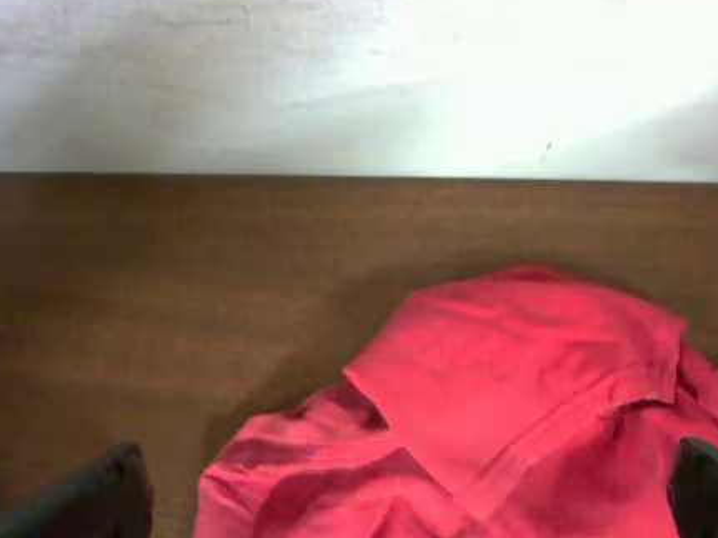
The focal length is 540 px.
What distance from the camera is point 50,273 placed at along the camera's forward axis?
1.308ft

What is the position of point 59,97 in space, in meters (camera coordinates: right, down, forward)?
(-0.174, -0.100, 0.335)

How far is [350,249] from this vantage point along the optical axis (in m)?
0.341

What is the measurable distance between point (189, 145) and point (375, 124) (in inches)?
5.18

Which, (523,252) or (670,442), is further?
(523,252)

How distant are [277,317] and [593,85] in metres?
0.217

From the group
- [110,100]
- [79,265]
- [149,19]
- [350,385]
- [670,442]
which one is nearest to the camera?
[670,442]

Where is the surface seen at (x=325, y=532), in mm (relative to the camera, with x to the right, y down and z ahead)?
(-15, 125, 257)

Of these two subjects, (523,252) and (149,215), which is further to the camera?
(149,215)

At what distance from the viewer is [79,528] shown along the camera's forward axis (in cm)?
8.0

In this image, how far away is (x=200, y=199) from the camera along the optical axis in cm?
38.9

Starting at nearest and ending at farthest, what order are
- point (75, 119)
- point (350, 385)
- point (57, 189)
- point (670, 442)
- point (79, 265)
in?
point (670, 442) → point (350, 385) → point (75, 119) → point (79, 265) → point (57, 189)

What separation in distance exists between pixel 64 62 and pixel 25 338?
0.617 ft

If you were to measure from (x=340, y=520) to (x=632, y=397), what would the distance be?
0.488ft

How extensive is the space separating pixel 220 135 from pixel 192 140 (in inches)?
0.96

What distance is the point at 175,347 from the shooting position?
0.348 m

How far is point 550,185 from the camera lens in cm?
32.0

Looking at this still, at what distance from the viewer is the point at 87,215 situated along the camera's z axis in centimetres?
41.0

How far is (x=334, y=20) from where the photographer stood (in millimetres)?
236

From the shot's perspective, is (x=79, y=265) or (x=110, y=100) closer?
(x=110, y=100)

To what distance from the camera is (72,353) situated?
36.7 cm

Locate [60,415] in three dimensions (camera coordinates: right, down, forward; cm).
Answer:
(-18.3, 9.1, 35.2)

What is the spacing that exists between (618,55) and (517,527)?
21.3cm
